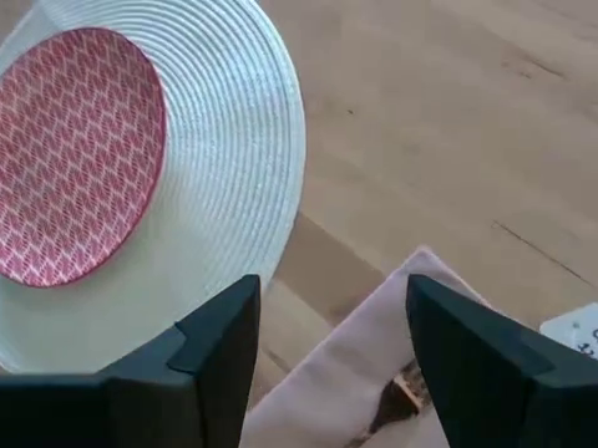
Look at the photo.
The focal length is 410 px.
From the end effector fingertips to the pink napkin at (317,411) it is 6.5 inches.
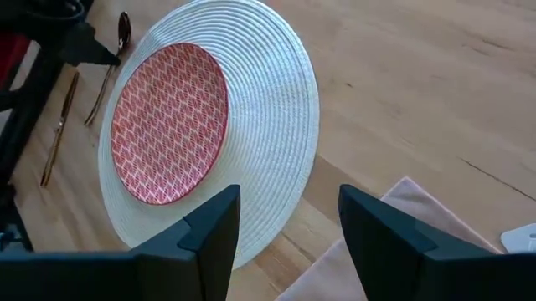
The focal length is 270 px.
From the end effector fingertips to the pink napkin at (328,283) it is 6.9 inches.
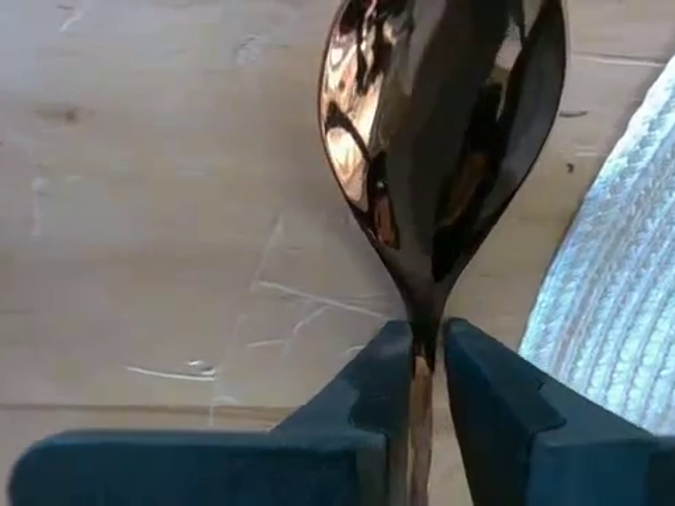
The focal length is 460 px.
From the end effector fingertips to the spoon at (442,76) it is 2.3 inches.
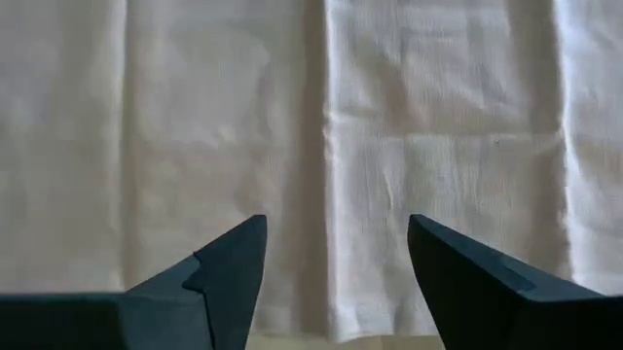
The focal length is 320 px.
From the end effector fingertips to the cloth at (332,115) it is 2.9 inches.
